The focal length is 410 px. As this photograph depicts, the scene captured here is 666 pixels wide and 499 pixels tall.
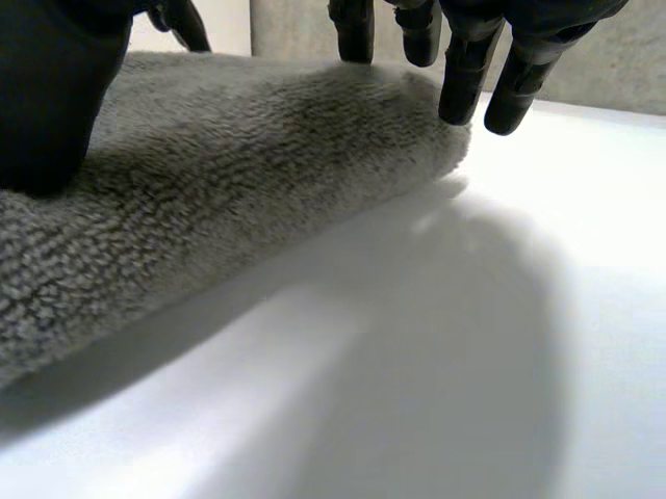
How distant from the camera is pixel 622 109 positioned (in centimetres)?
56.0

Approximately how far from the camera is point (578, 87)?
1.910ft

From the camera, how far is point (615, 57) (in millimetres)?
546

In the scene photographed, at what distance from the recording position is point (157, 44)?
0.710 meters

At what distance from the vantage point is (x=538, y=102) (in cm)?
58.3

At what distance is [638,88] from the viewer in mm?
543

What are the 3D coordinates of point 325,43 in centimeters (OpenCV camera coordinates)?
(-0.8, -39.5, 79.4)

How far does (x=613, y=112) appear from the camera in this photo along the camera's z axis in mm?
547

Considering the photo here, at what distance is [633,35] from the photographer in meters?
0.528

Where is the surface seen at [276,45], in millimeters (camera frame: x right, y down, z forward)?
(-113, -426, 864)

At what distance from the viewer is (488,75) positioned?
64.2 cm
